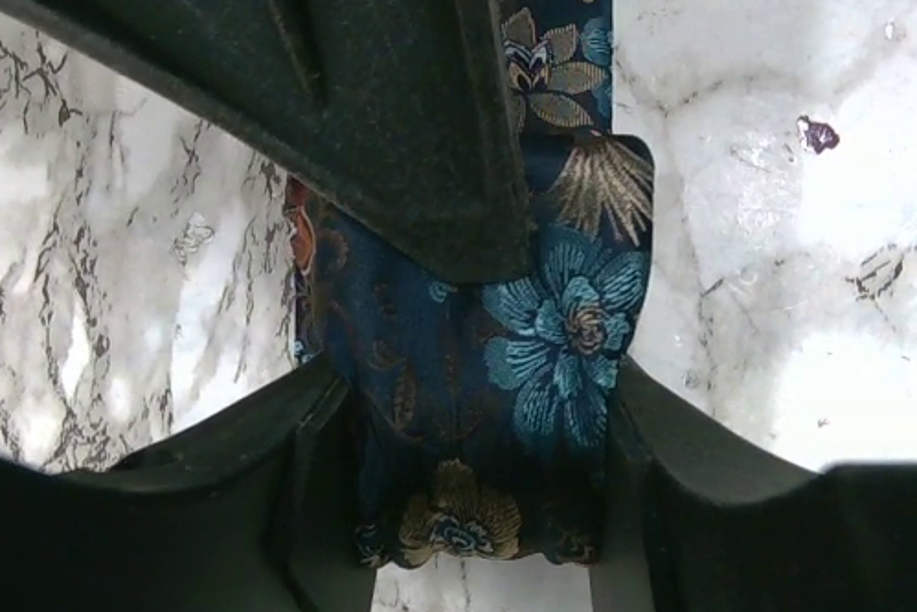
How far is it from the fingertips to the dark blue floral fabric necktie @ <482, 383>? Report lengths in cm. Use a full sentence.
From the end effector fingertips to the dark blue floral fabric necktie @ <482, 383> it is 4.1 cm.

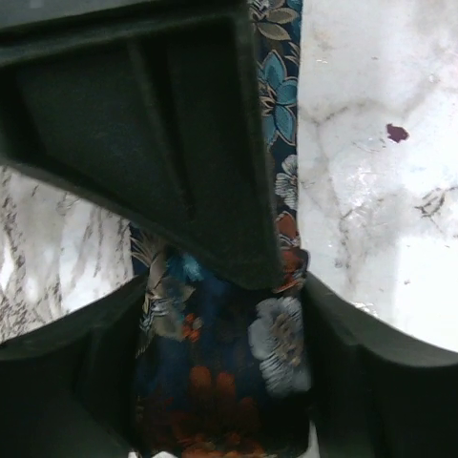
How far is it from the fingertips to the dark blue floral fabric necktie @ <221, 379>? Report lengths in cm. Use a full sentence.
From the end effector fingertips to the dark blue floral fabric necktie @ <221, 379> it is 4.9 cm.

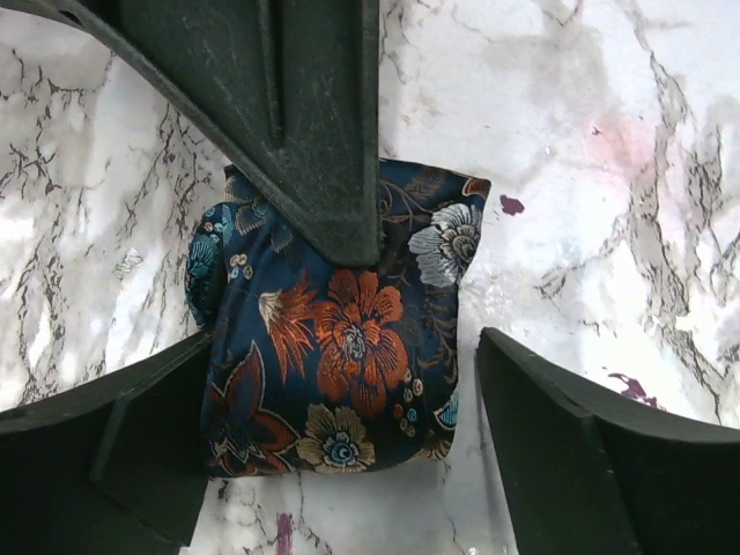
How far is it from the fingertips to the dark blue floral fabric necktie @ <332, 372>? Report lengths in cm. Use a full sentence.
From the end effector fingertips to the dark blue floral fabric necktie @ <332, 372> it is 4.6 cm.

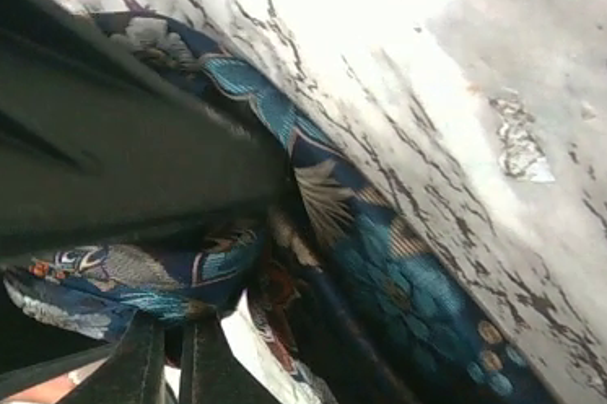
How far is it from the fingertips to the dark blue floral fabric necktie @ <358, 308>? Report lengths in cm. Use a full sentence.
From the end effector fingertips to the dark blue floral fabric necktie @ <358, 308> it is 4.5 cm.

